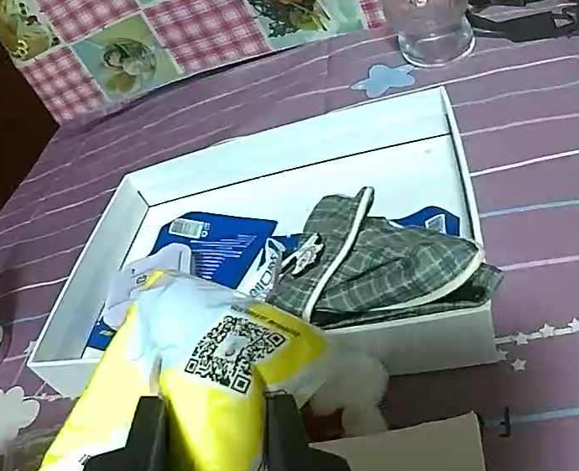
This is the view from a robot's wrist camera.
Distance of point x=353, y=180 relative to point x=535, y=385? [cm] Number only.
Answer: 19.9
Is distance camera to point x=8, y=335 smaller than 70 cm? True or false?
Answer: True
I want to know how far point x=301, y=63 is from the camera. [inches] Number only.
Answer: 22.2
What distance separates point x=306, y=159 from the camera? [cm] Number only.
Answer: 39.1
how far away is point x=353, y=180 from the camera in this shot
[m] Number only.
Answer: 0.362
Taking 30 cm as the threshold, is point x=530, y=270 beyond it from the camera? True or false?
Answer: False
